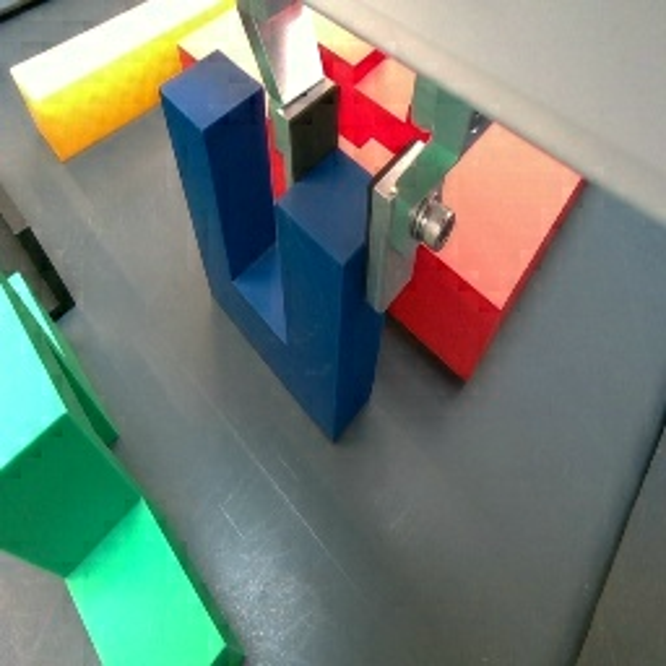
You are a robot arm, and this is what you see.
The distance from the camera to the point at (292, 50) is 5.2 inches.
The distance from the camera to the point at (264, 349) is 8.6 inches.
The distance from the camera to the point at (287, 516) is 7.4 inches.
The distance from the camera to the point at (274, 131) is 5.6 inches.
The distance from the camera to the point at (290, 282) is 6.5 inches.
